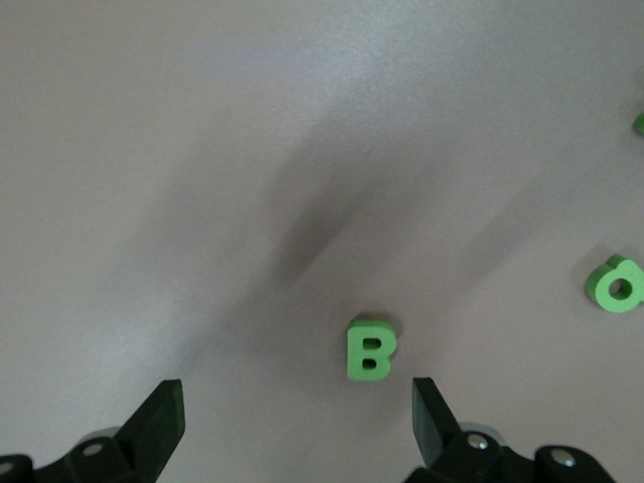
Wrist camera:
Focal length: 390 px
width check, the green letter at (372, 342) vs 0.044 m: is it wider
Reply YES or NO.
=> NO.
